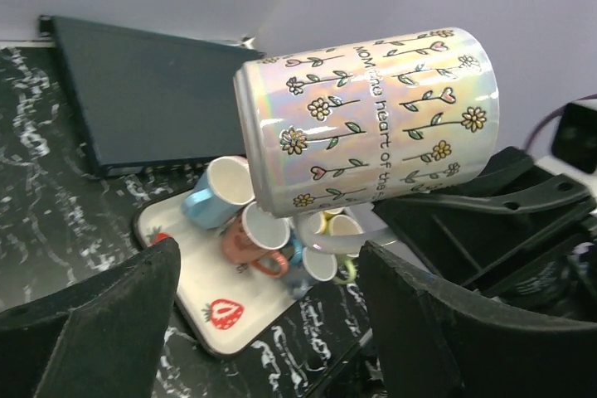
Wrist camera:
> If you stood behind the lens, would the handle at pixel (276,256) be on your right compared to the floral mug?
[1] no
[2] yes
1
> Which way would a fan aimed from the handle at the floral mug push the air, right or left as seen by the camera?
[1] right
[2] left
1
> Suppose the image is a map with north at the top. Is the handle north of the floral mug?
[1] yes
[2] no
2
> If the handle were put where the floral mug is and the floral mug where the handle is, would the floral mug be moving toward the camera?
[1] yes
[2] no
2
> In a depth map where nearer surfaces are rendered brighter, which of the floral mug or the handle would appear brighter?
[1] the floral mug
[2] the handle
1
